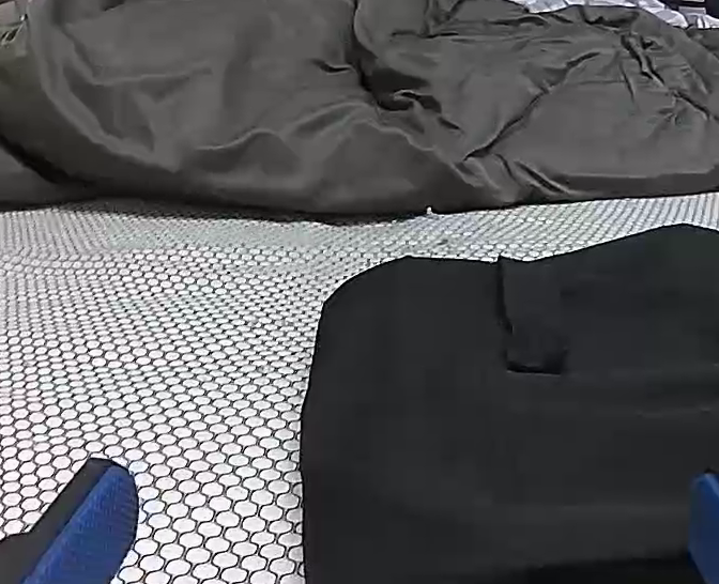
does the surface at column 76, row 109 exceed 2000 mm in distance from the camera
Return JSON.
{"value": false}
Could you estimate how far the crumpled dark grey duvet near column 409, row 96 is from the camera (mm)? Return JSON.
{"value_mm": 736}
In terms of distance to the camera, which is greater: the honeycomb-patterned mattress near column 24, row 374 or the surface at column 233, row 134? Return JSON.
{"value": "surface at column 233, row 134"}
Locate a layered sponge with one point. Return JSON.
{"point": null}
